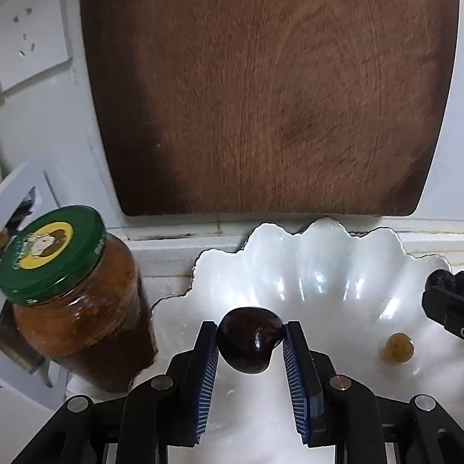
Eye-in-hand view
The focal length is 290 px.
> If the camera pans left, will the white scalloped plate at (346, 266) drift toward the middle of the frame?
no
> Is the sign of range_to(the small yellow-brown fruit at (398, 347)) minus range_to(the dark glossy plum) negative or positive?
positive
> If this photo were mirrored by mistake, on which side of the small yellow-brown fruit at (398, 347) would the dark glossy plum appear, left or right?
right
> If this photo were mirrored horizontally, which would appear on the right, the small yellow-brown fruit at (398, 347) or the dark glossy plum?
the dark glossy plum
